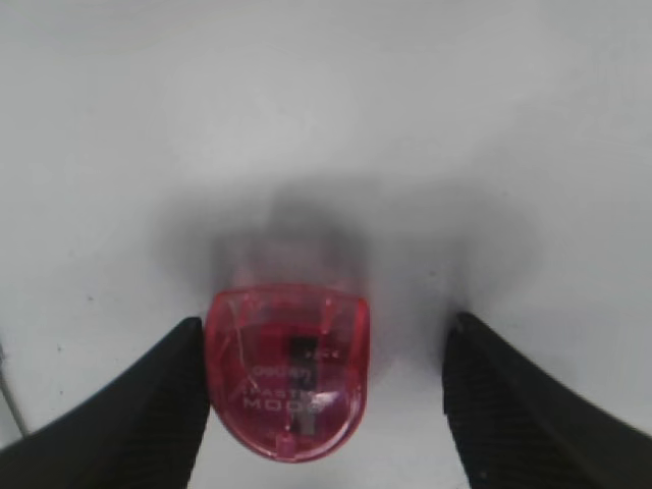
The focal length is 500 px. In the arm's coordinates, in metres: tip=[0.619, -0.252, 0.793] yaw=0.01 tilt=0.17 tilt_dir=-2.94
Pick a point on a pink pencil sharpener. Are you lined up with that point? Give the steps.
Pink pencil sharpener: at (287, 372)
Where the gripper would land: (323, 330)
Error right in the picture ≈ -0.005 m
Error up in the picture ≈ 0.001 m
Picture right, in the arm's axes = (cos(yaw), sin(yaw)) = (cos(0.01), sin(0.01)) = (1.000, 0.010)
Picture up, in the arm's axes = (-sin(yaw), cos(yaw)) = (-0.010, 1.000)
Move = error right × picture right + error up × picture up = -0.005 × (1.000, 0.010) + 0.001 × (-0.010, 1.000) = (-0.005, 0.001) m
Target = tip + move = (0.619, -0.252) + (-0.005, 0.001) = (0.614, -0.251) m
Distance to move = √((-0.005)² + 0.001²) = 0.005 m
Lined up (within 0.02 m)? 0.005 < 0.02, so yes
